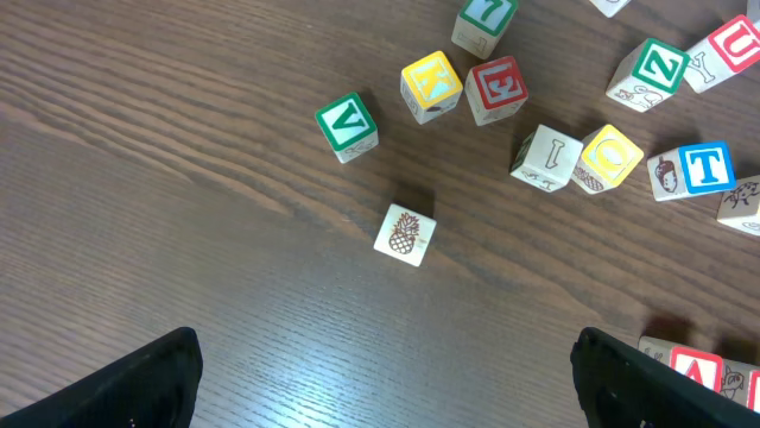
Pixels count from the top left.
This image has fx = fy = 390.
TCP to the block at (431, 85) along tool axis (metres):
0.183
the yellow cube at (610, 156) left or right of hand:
right
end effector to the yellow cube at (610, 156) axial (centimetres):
15.7
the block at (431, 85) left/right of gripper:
right
